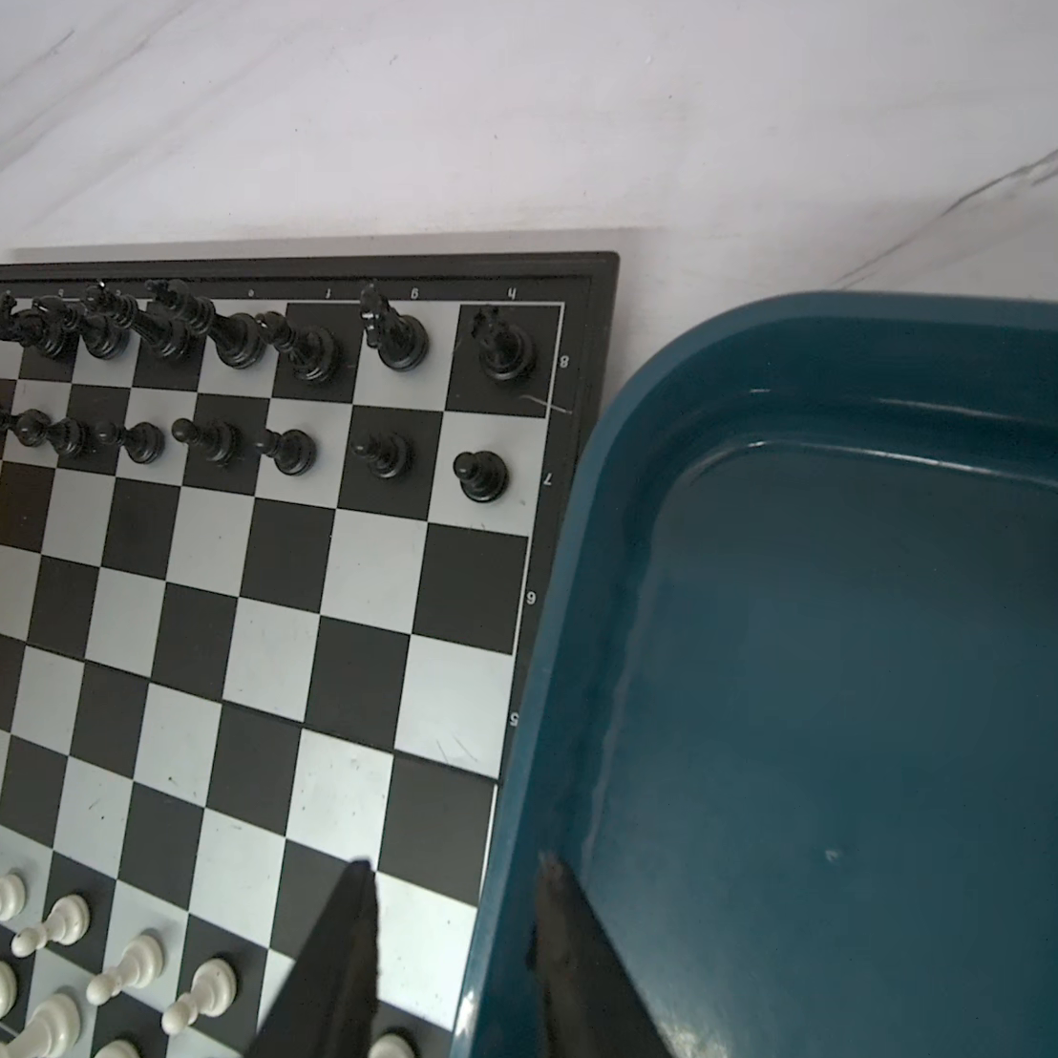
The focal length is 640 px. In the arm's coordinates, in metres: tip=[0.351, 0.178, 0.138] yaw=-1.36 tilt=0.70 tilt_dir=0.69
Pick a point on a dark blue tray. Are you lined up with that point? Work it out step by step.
Dark blue tray: at (847, 315)
Where the gripper would land if it went straight down: (536, 793)
Error right in the picture ≈ 0.070 m
Error up in the picture ≈ 0.098 m
Picture right, in the arm's axes = (cos(yaw), sin(yaw)) = (cos(-1.36), sin(-1.36)) = (0.209, -0.978)
Picture up, in the arm's axes = (-sin(yaw), cos(yaw)) = (0.978, 0.209)
Move = error right × picture right + error up × picture up = 0.070 × (0.209, -0.978) + 0.098 × (0.978, 0.209) = (0.110, -0.048) m
New position = tip + move = (0.351, 0.178) + (0.110, -0.048) = (0.461, 0.130) m
Length of the move = √(0.110² + (-0.048)²) = 0.120 m
Lined up (within 0.02 m)? 0.120 ≥ 0.02, so no
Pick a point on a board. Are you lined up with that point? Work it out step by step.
Board: at (212, 624)
Where the gripper would land if it went straight down: (536, 793)
Error right in the picture ≈ -0.133 m
Error up in the picture ≈ 0.038 m
Picture right, in the arm's axes = (cos(yaw), sin(yaw)) = (cos(-1.36), sin(-1.36)) = (0.209, -0.978)
Picture up, in the arm's axes = (-sin(yaw), cos(yaw)) = (0.978, 0.209)
Move = error right × picture right + error up × picture up = -0.133 × (0.209, -0.978) + 0.038 × (0.978, 0.209) = (0.009, 0.138) m
New position = tip + move = (0.351, 0.178) + (0.009, 0.138) = (0.360, 0.316) m
Length of the move = √(0.009² + 0.138²) = 0.138 m
Lined up (within 0.02 m)? 0.138 ≥ 0.02, so no
